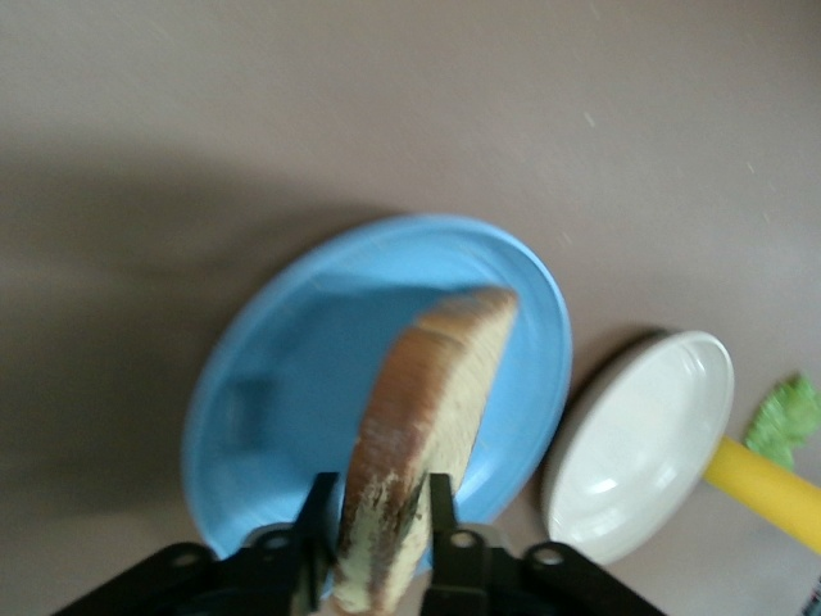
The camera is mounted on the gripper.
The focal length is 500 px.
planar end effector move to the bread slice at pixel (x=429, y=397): 1.5 cm to the right, then 4.0 cm up
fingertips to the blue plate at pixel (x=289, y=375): 7.6 cm
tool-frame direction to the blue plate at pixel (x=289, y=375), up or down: up
